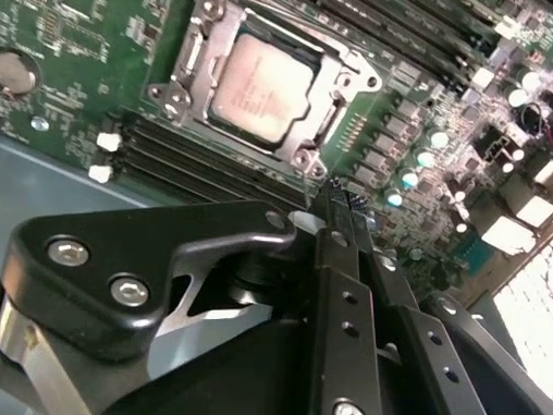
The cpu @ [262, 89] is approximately 44 millimeters in width.
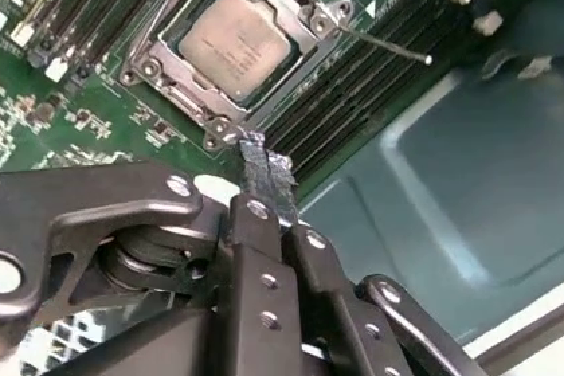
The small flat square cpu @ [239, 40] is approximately 43 millimeters in width.
